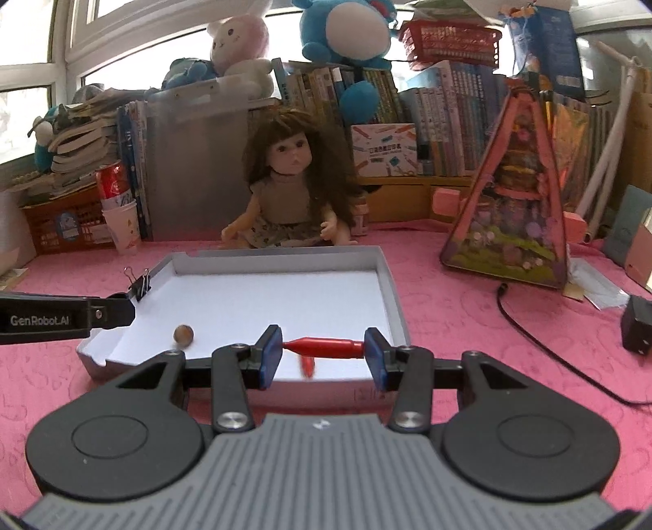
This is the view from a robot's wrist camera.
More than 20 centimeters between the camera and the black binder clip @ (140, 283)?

Yes

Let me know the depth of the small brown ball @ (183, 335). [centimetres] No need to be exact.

About 27 centimeters

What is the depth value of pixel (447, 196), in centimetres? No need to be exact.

About 39 centimeters

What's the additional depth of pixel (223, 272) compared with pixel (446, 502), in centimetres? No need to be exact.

About 38 centimeters

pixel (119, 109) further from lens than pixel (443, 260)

Yes

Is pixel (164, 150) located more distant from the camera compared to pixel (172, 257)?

Yes

